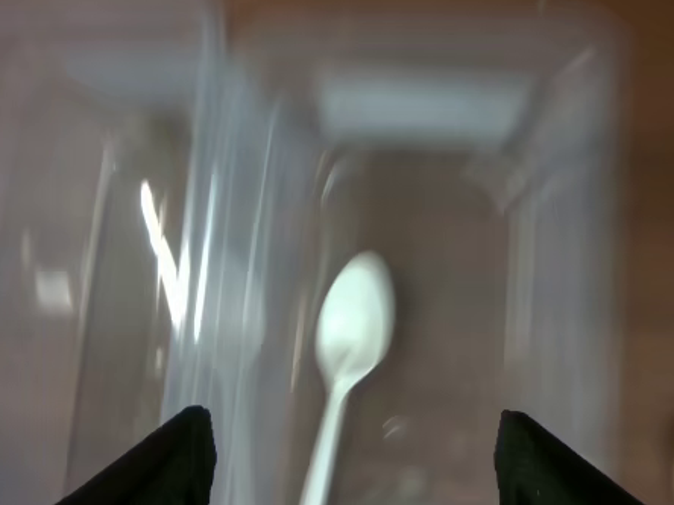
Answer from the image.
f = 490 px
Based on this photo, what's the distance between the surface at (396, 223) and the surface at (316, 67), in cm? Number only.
9.3
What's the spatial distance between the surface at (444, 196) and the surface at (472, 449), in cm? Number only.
11.8
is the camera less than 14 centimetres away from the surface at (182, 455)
Yep.
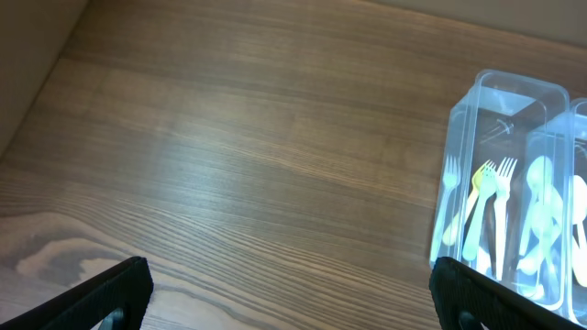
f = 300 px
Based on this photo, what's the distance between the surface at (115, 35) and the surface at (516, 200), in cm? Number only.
78.9
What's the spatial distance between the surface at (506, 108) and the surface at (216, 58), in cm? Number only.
52.3
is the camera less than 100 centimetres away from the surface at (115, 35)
Yep.
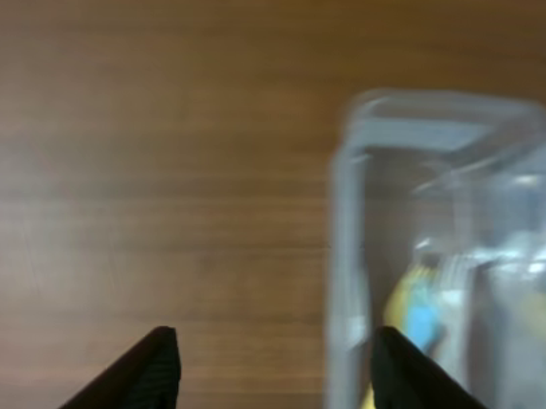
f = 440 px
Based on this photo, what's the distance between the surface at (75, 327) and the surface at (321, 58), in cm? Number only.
29.9
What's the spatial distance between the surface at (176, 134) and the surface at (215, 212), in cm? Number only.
7.3
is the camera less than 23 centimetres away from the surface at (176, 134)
Nope.
